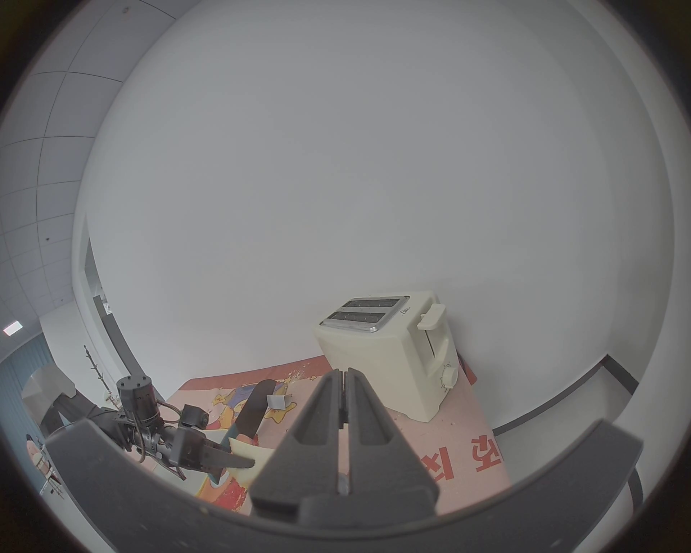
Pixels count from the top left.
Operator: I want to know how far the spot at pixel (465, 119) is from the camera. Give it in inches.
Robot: 11.9 in
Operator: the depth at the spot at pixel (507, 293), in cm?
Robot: 39.2 cm
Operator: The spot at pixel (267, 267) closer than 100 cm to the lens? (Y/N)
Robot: Y
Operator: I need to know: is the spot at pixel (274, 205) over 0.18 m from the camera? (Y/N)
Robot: Y
